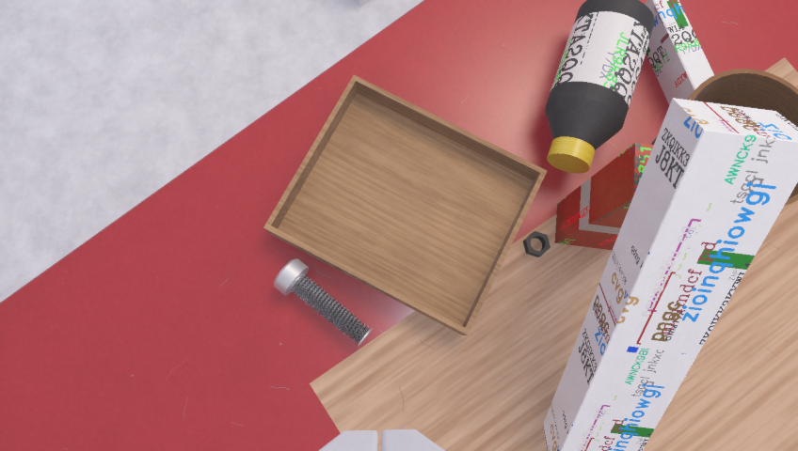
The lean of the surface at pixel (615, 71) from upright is 78 degrees.
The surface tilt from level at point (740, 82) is 81 degrees.
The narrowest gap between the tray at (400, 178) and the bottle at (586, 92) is 0.8cm.
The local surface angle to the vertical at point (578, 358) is 0 degrees.
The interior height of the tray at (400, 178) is 2.0cm.
